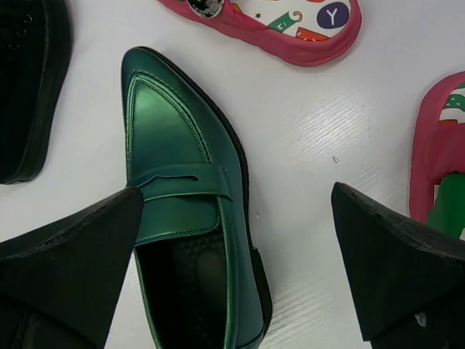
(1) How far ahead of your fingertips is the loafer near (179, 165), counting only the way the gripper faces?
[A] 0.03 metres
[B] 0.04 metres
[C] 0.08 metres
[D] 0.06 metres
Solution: C
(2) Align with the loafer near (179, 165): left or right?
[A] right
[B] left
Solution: B
